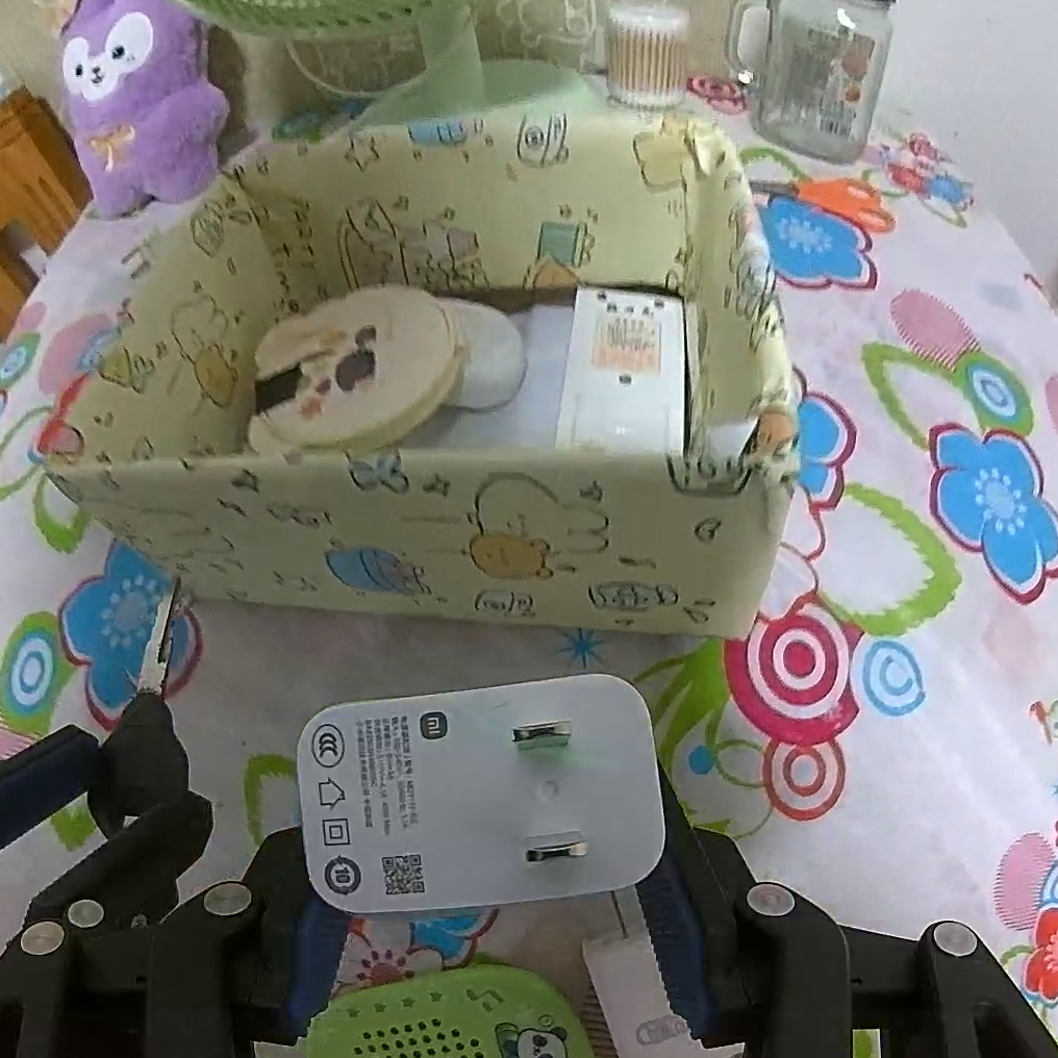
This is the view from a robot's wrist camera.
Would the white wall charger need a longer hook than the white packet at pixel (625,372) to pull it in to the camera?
no

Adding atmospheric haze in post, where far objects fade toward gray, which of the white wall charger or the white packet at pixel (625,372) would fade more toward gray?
the white packet

